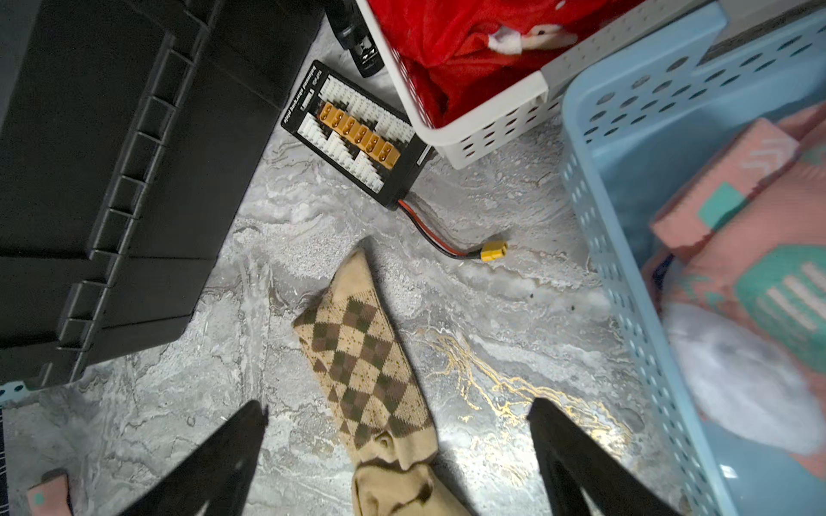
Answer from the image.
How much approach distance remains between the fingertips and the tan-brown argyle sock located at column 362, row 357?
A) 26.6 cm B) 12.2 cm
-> B) 12.2 cm
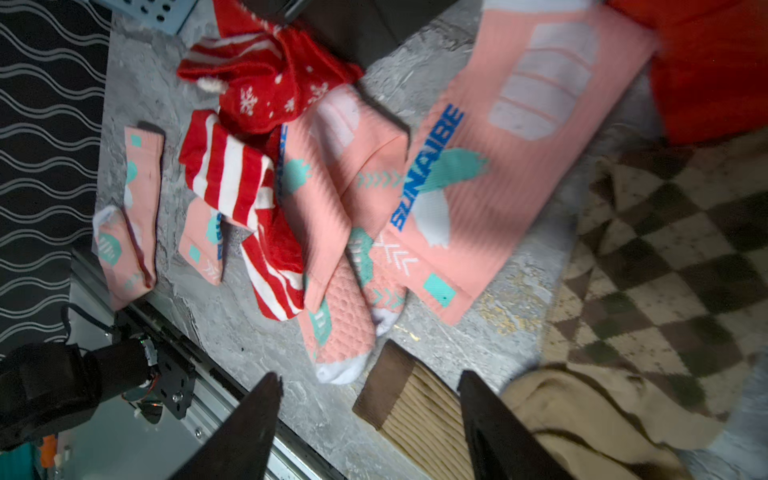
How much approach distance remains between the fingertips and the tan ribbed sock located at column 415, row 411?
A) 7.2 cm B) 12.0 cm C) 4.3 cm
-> A) 7.2 cm
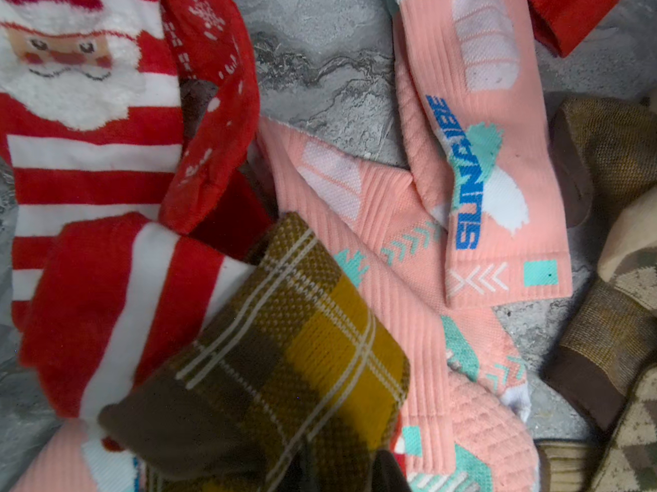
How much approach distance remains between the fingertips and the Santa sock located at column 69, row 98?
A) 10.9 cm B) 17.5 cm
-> A) 10.9 cm
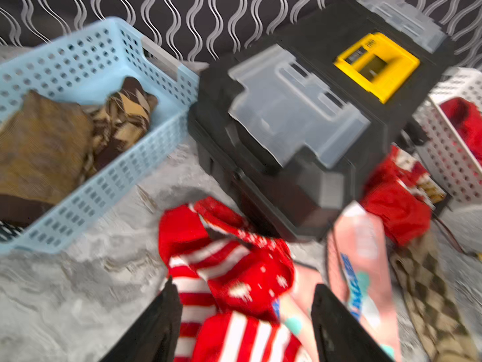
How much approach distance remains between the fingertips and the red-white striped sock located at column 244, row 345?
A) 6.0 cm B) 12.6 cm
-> A) 6.0 cm
